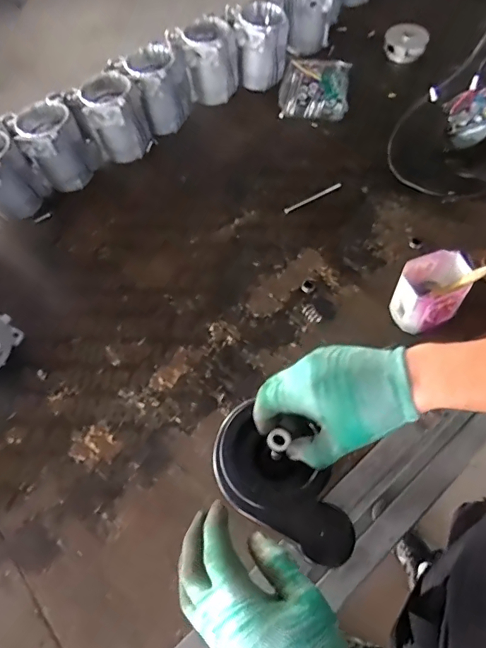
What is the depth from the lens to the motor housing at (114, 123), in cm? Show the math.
Opposite edges: (101, 73), (127, 163)
Actual size across the view: about 18.8 cm
Apparent size = sqrt((127 - 101)^2 + (163 - 73)^2) = 94 px
Focal length: about 460 px
Depth = focal length * actual size / apparent size = 460 * 18.8 / 94 = 92.0 cm
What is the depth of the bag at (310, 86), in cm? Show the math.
Opposite edges: (278, 91), (347, 91)
Actual size across the view: about 15.3 cm
Apparent size = 347 - 278 = 69 px
Depth = focal length * actual size / apparent size = 460 * 15.3 / 69 = 102.0 cm
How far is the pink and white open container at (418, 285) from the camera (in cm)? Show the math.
Opposite edges: (431, 252), (431, 330)
Actual size across the view: about 11.8 cm
Apparent size = 330 - 252 = 78 px
Depth = focal length * actual size / apparent size = 460 * 11.8 / 78 = 69.6 cm
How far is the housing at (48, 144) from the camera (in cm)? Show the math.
Opposite edges: (27, 107), (85, 186)
Actual size across the view: about 18.9 cm
Apparent size = sqrt((85 - 27)^2 + (186 - 107)^2) = 98 px
Depth = focal length * actual size / apparent size = 460 * 18.9 / 98 = 88.7 cm
